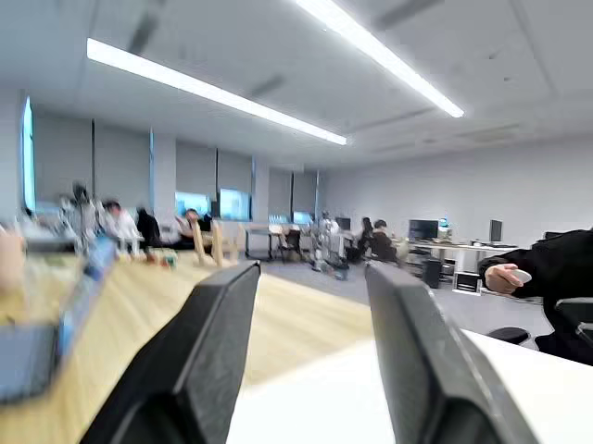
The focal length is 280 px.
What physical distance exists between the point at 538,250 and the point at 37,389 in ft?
3.81

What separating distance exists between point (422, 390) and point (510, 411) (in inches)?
0.59

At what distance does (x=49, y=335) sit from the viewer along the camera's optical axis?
0.40 metres

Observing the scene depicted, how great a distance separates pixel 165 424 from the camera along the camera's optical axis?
54mm

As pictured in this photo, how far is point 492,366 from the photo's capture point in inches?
2.29

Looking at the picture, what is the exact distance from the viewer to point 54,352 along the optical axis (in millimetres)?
364

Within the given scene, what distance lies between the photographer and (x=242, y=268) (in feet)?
0.29

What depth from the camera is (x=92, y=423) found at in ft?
0.16

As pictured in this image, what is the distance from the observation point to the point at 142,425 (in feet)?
0.17

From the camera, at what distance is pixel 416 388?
6.0cm

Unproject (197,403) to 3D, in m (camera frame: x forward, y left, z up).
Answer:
(0.057, 0.021, -0.033)

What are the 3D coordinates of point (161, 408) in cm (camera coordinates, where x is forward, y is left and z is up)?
(5.2, 2.6, -3.1)

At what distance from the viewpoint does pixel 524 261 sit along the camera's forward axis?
0.87 m

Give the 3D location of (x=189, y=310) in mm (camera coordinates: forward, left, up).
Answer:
(66, 27, -16)
